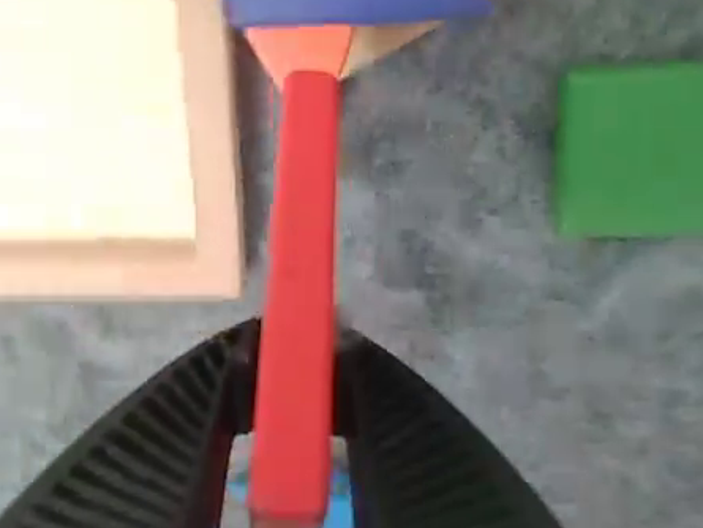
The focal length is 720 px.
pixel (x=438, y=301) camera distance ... 17.4 cm
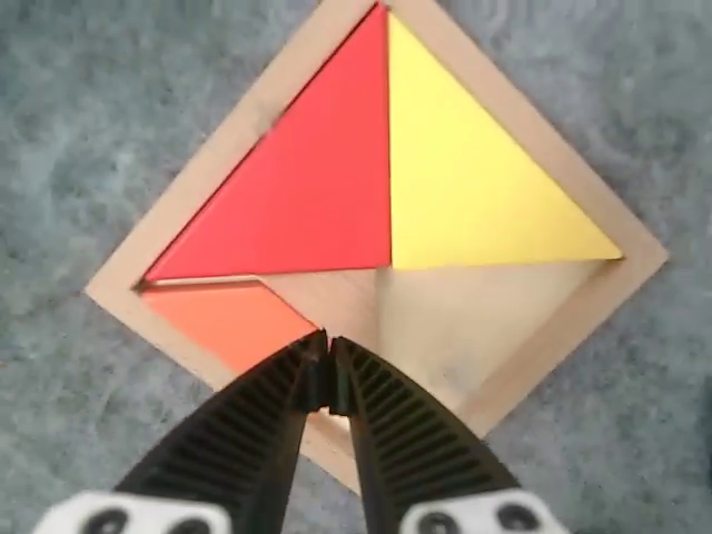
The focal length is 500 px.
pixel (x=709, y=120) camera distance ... 15.5 cm
